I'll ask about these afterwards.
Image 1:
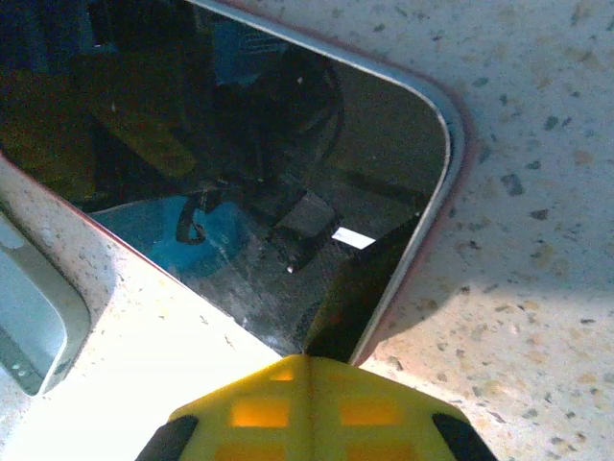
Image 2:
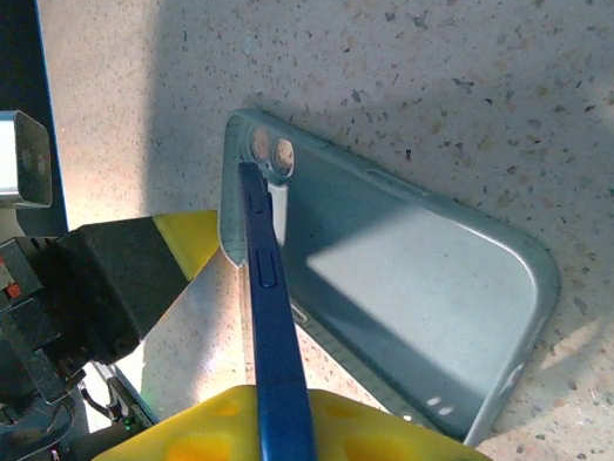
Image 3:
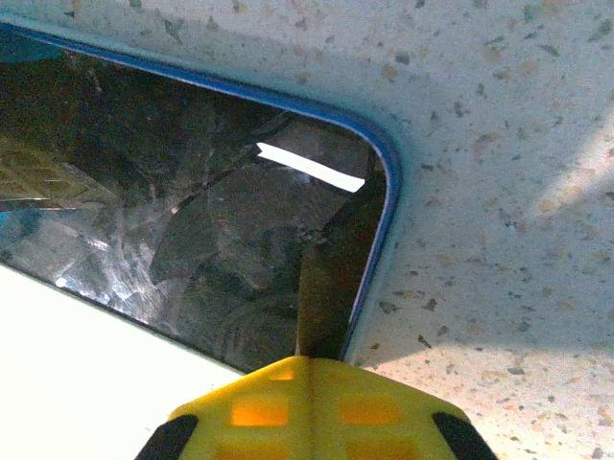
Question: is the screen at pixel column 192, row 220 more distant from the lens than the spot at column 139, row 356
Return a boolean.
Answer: False

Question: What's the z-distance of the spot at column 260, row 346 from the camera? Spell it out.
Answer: Four inches.

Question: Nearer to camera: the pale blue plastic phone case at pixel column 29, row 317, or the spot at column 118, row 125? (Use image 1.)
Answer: The spot at column 118, row 125.

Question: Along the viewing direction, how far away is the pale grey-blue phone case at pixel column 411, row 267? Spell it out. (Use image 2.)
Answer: Six inches.

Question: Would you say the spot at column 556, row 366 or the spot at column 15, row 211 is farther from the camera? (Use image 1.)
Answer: The spot at column 15, row 211.

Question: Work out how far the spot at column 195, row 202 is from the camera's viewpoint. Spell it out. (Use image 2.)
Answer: Eleven inches.

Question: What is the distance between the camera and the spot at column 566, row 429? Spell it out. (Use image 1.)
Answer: Three inches.

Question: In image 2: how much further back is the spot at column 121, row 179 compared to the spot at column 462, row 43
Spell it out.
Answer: Ten inches.

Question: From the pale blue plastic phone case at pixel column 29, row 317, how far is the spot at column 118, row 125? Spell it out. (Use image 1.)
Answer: Five inches.

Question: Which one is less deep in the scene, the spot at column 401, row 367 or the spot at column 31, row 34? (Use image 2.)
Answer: The spot at column 401, row 367.

